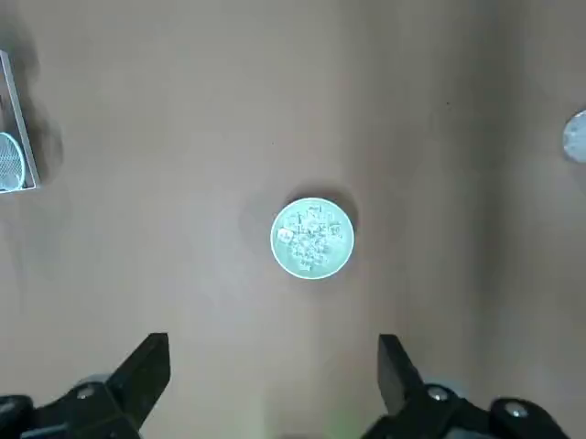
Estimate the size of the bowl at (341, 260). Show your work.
Real span ≈ 13.8 cm
Edge pixels: (270, 238), (354, 238)
Span in the image = 354 - 270 = 84 px
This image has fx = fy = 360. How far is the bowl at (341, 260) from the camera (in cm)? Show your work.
Depth = focal length × real span / span in the image = 360 × 13.8 / 84 = 59.1 cm
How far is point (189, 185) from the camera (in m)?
0.62
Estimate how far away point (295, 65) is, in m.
0.59
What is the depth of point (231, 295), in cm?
65.0
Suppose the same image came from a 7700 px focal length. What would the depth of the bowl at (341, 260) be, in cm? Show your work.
Depth = focal length × real span / span in the image = 7700 × 13.8 / 84 = 1265.0 cm
